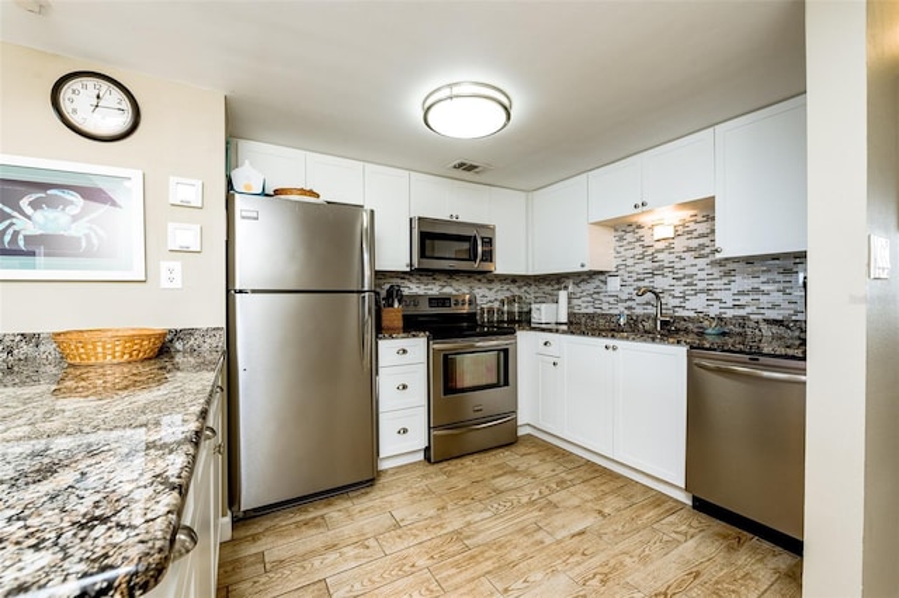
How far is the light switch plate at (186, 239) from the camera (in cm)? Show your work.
Edges: (167, 237), (201, 237)
True size ≈ 16.4 cm
Size in the image = 201 − 167 = 34 px
Focal length ≈ 370 px
Depth = focal length × true size / size in the image = 370 × 16.4 / 34 = 178.5 cm
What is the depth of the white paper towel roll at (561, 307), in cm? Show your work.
Edges: (562, 289), (562, 324)
True size ≈ 31.0 cm
Size in the image = 324 − 289 = 35 px
Depth = focal length × true size / size in the image = 370 × 31.0 / 35 = 327.7 cm
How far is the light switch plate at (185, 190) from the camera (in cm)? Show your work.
Edges: (168, 192), (202, 192)
True size ≈ 15.9 cm
Size in the image = 202 − 168 = 34 px
Depth = focal length × true size / size in the image = 370 × 15.9 / 34 = 173.0 cm
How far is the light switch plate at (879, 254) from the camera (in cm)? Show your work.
Edges: (879, 235), (879, 279)
True size ≈ 13.7 cm
Size in the image = 279 − 235 = 44 px
Depth = focal length × true size / size in the image = 370 × 13.7 / 44 = 115.2 cm
